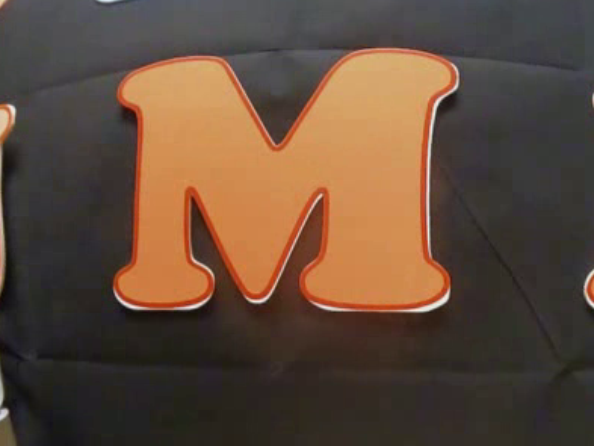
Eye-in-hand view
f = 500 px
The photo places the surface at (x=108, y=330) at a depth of 601 mm.
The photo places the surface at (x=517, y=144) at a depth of 590 mm.
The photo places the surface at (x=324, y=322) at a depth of 591 mm.
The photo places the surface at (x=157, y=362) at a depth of 602 mm.
